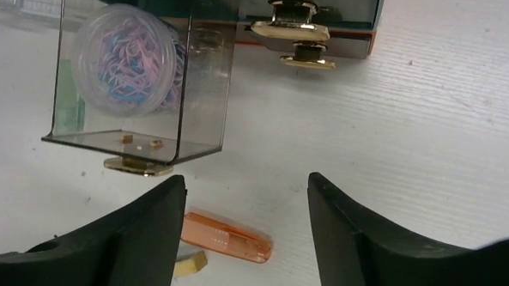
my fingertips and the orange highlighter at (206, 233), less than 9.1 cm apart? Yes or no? no
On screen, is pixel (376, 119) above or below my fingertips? above
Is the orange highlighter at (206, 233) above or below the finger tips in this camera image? below
